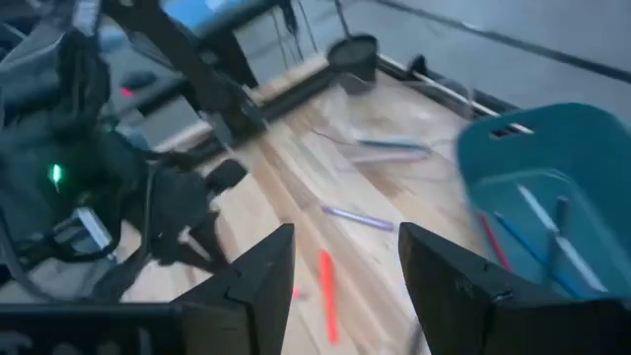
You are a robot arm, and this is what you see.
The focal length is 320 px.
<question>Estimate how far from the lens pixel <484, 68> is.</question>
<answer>2.004 metres</answer>
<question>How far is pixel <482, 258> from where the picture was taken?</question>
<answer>0.075 metres</answer>
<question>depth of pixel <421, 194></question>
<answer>0.536 metres</answer>
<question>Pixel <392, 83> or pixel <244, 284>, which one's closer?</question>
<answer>pixel <244, 284></answer>
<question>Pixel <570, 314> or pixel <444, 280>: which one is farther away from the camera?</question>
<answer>pixel <444, 280></answer>
